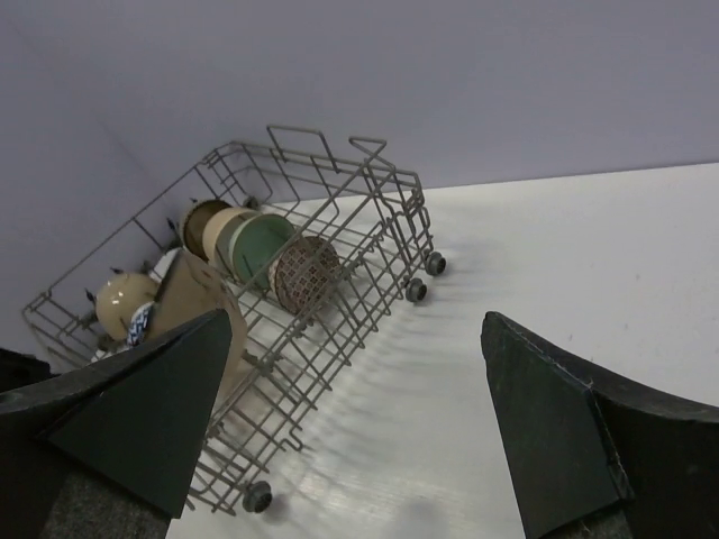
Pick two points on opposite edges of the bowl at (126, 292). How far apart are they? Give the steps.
True size ≈ 9.7 cm
Edges: (102, 327), (141, 274)
Size in the image = √((141 − 102)² + (327 − 274)²) = 66 px
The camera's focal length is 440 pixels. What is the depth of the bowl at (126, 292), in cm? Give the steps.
Distance = focal length × true size ÷ size in the image = 440 × 9.7 ÷ 66 = 64.7 cm
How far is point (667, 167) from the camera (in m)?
0.629
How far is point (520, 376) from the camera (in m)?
0.109
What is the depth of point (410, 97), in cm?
65.9
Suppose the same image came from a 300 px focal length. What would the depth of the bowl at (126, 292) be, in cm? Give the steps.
Distance = focal length × true size ÷ size in the image = 300 × 9.7 ÷ 66 = 44.1 cm
